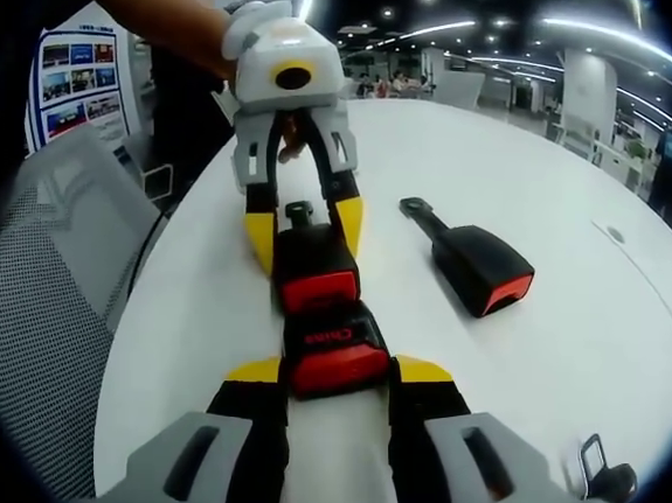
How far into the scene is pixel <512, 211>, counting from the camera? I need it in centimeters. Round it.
roughly 23 centimeters
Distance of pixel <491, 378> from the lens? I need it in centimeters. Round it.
roughly 10 centimeters
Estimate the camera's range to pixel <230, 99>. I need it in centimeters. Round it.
roughly 89 centimeters
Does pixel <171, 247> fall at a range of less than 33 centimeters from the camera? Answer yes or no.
yes
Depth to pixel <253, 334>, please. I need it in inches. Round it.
roughly 6 inches
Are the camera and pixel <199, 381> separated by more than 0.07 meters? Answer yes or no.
yes
